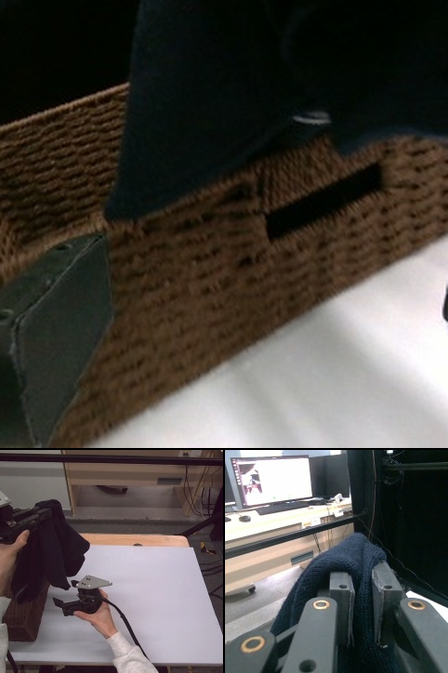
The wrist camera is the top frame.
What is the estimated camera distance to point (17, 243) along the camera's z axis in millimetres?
401

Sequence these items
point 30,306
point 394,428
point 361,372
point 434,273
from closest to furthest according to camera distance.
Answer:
point 30,306 < point 394,428 < point 361,372 < point 434,273

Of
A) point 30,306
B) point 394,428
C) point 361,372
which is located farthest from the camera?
point 361,372

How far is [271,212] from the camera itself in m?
0.23

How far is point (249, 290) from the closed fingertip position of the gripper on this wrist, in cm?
11.6

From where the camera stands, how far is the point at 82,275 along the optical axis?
0.281ft

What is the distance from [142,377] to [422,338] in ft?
0.53

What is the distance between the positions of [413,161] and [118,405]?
21.8 centimetres

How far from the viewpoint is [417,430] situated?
0.624 ft

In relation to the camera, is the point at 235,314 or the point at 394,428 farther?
the point at 235,314

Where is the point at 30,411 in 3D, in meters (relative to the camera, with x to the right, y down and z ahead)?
(-0.031, 0.031, 0.067)

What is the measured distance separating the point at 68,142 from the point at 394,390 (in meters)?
0.35

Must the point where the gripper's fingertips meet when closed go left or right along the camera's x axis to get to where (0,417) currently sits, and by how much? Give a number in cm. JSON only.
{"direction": "left", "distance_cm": 5.0}

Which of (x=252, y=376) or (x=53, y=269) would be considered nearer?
(x=53, y=269)

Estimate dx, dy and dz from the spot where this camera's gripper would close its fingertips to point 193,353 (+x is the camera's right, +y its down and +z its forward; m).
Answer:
(-0.031, 0.065, 0.113)

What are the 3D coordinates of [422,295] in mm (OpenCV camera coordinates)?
(129, 47, 256)

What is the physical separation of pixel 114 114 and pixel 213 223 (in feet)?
0.85

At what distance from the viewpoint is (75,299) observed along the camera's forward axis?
0.271 feet

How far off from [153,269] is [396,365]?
0.471 feet

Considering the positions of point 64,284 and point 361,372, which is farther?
point 361,372

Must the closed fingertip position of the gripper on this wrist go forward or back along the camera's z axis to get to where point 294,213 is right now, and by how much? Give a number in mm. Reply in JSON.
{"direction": "forward", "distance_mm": 118}

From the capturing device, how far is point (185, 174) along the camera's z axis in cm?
14.3

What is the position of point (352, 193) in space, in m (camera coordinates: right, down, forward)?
(0.078, -0.019, 0.242)

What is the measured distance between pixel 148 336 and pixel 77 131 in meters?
0.26

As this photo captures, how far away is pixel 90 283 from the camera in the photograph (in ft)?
0.29

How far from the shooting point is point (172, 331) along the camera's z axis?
0.699 feet

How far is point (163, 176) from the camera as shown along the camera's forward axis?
0.14 m
